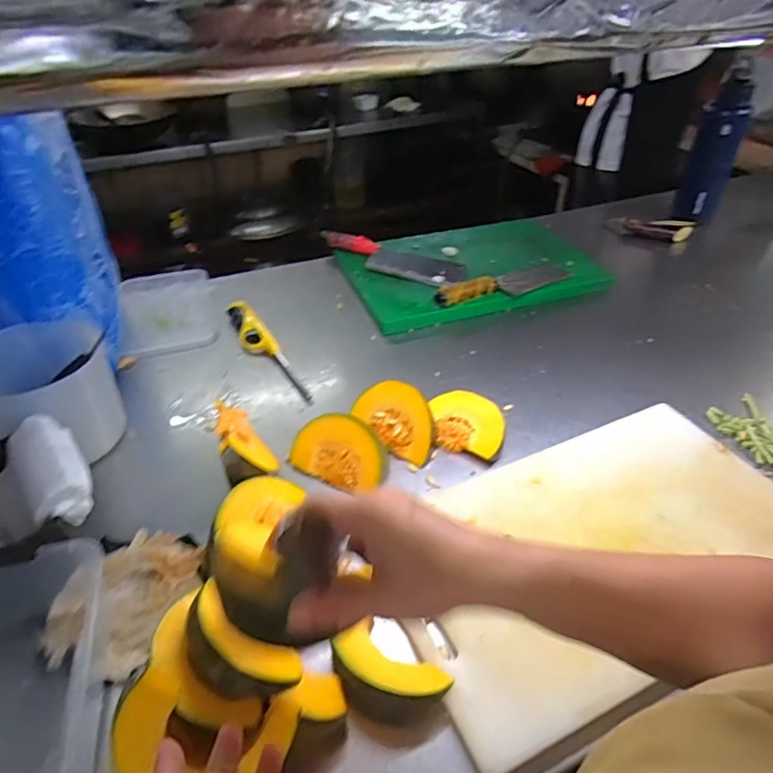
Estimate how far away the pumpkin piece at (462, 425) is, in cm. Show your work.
Edges: (434, 425), (505, 425)
Actual size ≈ 8.9 cm
Size in the image = 505 - 434 = 71 px
Focal length ≈ 540 px
Distance = focal length × actual size / size in the image = 540 × 8.9 / 71 = 67.7 cm
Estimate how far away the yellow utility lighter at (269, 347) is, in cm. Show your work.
Edges: (234, 302), (309, 405)
Actual size ≈ 19.5 cm
Size in the image = √((309 - 234)² + (405 - 302)²) = 127 px
Distance = focal length × actual size / size in the image = 540 × 19.5 / 127 = 82.9 cm
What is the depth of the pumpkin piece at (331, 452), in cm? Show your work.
Edges: (288, 455), (386, 455)
Actual size ≈ 11.7 cm
Size in the image = 386 - 288 = 98 px
Distance = focal length × actual size / size in the image = 540 × 11.7 / 98 = 64.5 cm
